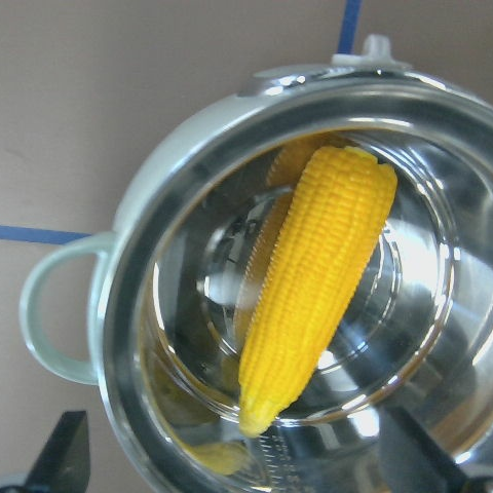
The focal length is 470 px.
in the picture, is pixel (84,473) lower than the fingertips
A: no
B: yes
B
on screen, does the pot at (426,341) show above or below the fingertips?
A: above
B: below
A
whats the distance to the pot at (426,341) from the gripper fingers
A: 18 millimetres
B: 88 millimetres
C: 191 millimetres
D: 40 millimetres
C
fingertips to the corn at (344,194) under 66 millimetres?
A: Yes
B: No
B
